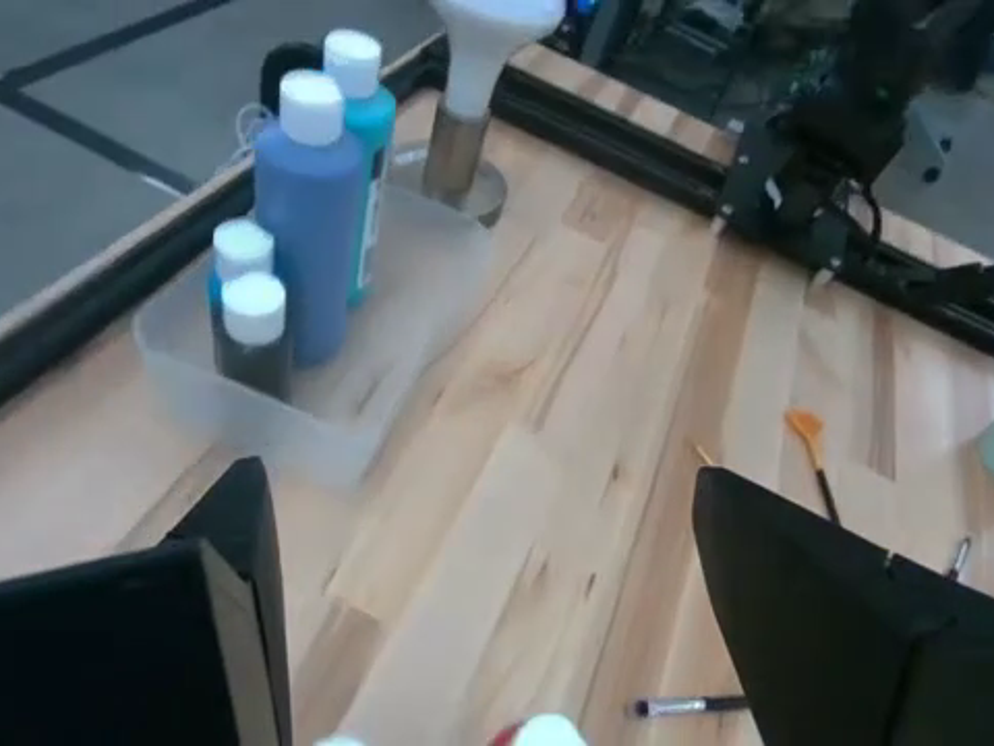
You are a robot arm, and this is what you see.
For a loop over y counting up from 0 in top-left-origin pixel coordinates, which is reached first, the tall teal bottle seen at column 353, row 50 or the tall blue bottle seen at column 311, row 164? the tall teal bottle
Measured horizontally, which side edge of the photo is a shorter distance from the white cap seen at column 311, row 117: left or right? left
Calling sorted(objects, key=lambda o: o.y) on pixel coordinates with y pointing down, which is first, the tall teal bottle seen at column 353, row 50 or the tall blue bottle seen at column 311, row 164? the tall teal bottle
Would cropping away the left half of this picture keep the white cap seen at column 311, row 117 in view? no
